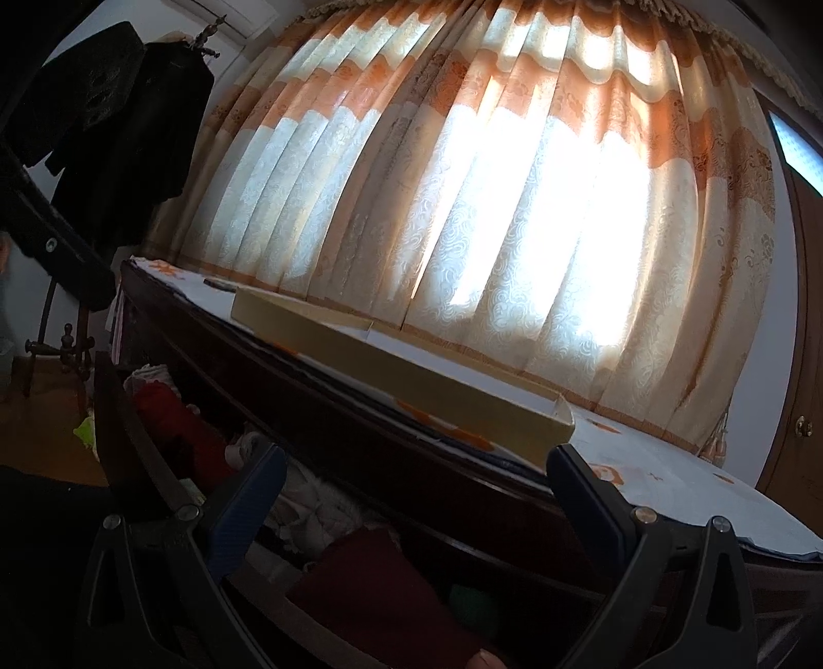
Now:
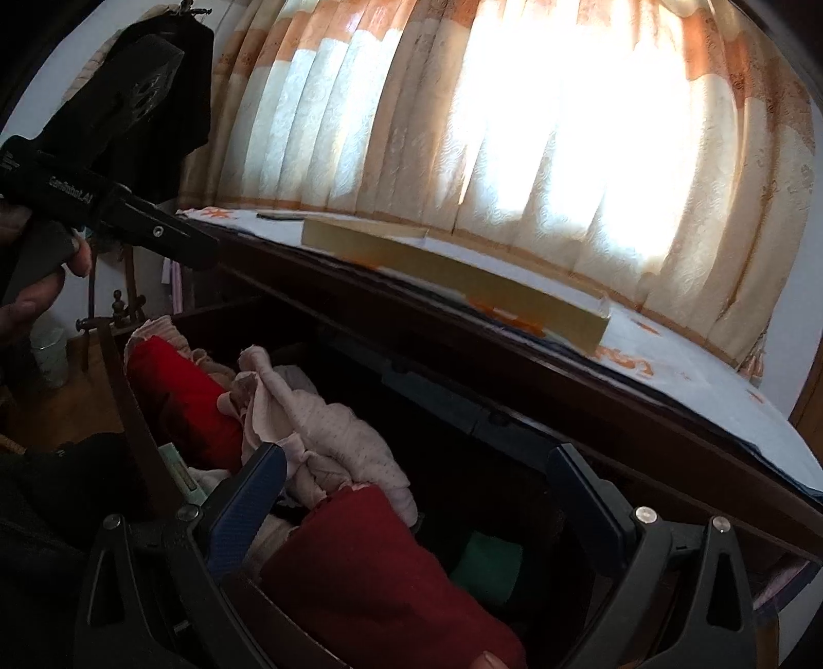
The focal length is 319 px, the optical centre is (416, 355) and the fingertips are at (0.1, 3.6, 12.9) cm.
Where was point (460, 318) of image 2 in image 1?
[385, 424]
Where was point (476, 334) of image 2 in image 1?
[404, 445]
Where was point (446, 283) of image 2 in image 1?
[375, 382]
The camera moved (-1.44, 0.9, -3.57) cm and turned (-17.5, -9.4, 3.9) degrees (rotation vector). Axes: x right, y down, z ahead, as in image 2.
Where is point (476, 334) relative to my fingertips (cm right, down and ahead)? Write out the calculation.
Match in image 1: (404, 445)
Lens distortion: small
Without the rotation = (404, 445) rotated by (17.5, 9.4, -3.9) degrees = (459, 344)
Disparity in x = 459 − 476 = -17 px
Pixels from centre = 459 − 416 = 43 px
Depth = (focal length × move right − pixels from centre × move ahead) / disparity = (319 × (-1.44) − 43 × (-3.57)) / (-17) = (-459.36 − (-153.51)) / (-17) = -305.85 / (-17) = 18.0 cm
Right of the camera = (x − centre x) × depth / focal length = (476 − 416) × 18.0 / 319 = 3.4 cm
Down from the camera = (y − centre y) × depth / focal length = (334 − 355) × 18.0 / 319 = -1.2 cm
From the fingertips = (right, down, depth) − fingertips = (3.4, -1.2, 18.0) − (0.1, 3.6, 12.9) = (3.3, -4.8, 5.1) cm
Between the fingers? no
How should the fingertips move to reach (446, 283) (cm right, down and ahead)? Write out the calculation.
Match in image 1: (375, 382)
Lens distortion: small
Without the rotation = (375, 382) rotated by (17.5, 9.4, -3.9) degrees = (426, 284)
Disparity in x = 426 − 446 = -20 px
Pixels from centre = 426 − 416 = 10 px
Depth = (focal length × move right − pixels from centre × move ahead) / disparity = (319 × (-1.44) − 10 × (-3.57)) / (-20) = (-459.36 − (-35.7)) / (-20) = -423.66 / (-20) = 21.2 cm
Right of the camera = (x − centre x) × depth / focal length = (446 − 416) × 21.2 / 319 = 2.0 cm
Down from the camera = (y − centre y) × depth / focal length = (283 − 355) × 21.2 / 319 = -4.8 cm
From the fingertips = (right, down, depth) − fingertips = (2.0, -4.8, 21.2) − (0.1, 3.6, 12.9) = (1.9, -8.4, 8.3) cm
Between the fingers? no
